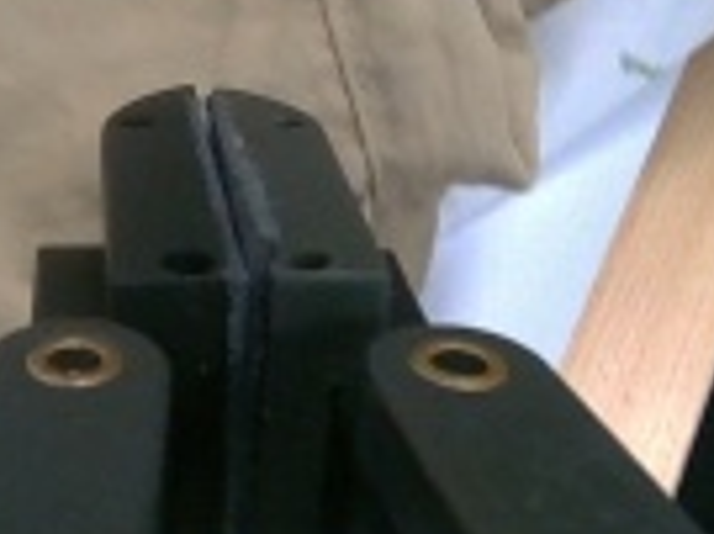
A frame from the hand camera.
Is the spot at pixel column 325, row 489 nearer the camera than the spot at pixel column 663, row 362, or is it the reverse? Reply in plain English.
When the spot at pixel column 325, row 489 and the spot at pixel column 663, row 362 are compared by distance to the camera, the closer is the spot at pixel column 325, row 489.
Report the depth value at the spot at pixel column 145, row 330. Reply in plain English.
From the viewpoint of this photo, the spot at pixel column 145, row 330 is 8.1 cm away.
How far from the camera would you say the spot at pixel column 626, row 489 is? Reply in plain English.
The spot at pixel column 626, row 489 lies at roughly 6.8 cm from the camera.
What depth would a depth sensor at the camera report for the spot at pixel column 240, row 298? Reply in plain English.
In camera coordinates, the spot at pixel column 240, row 298 has a depth of 8.1 cm.
